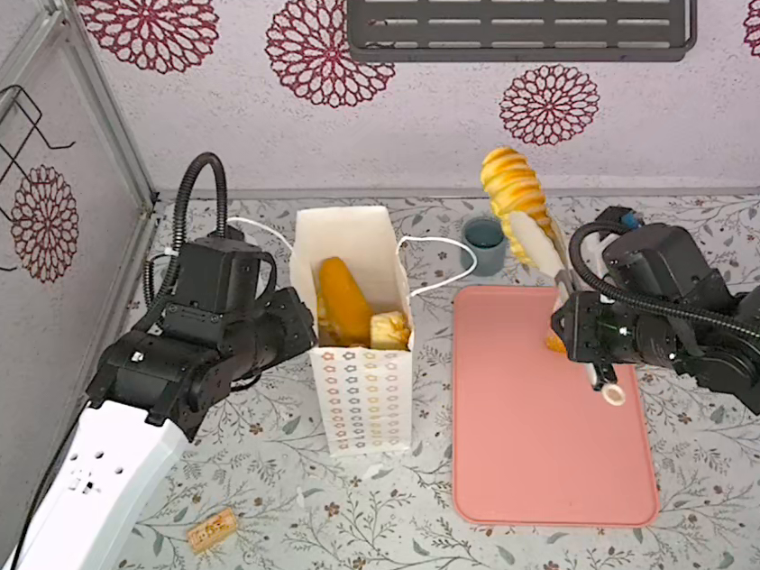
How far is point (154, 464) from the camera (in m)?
0.47
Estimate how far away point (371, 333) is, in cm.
81.0
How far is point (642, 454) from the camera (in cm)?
91.6
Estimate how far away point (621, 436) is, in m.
0.63
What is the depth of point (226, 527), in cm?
84.6
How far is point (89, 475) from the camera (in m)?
0.44
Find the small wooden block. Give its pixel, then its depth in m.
(218, 525), 0.847 m
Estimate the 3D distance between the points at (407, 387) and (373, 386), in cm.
3.9
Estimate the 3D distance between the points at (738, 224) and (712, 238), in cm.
6.6
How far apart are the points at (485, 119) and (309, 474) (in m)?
0.65
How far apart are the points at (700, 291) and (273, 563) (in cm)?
62.7
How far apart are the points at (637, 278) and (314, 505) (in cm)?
57.0
